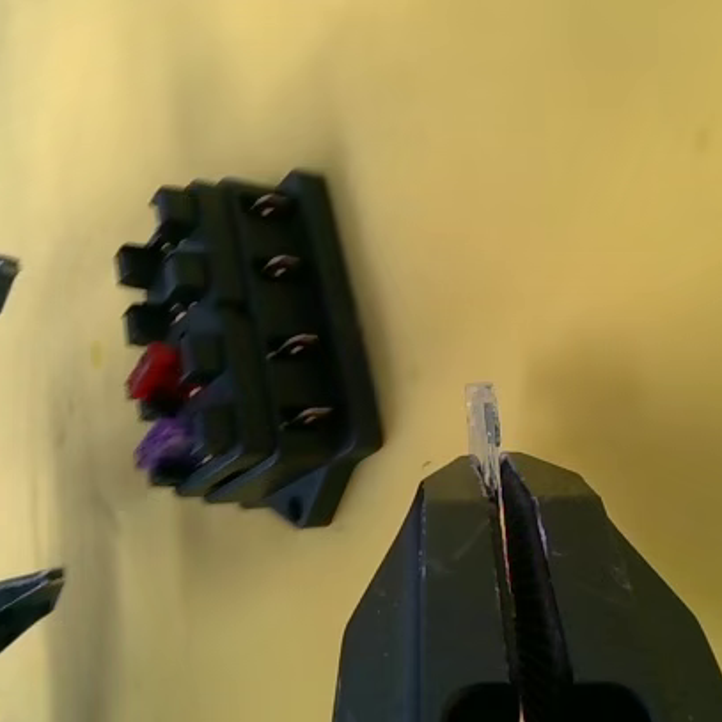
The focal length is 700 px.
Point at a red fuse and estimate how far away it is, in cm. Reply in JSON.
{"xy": [156, 376], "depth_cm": 14.5}
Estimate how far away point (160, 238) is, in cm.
15.6
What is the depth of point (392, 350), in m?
0.141
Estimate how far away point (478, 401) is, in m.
0.107
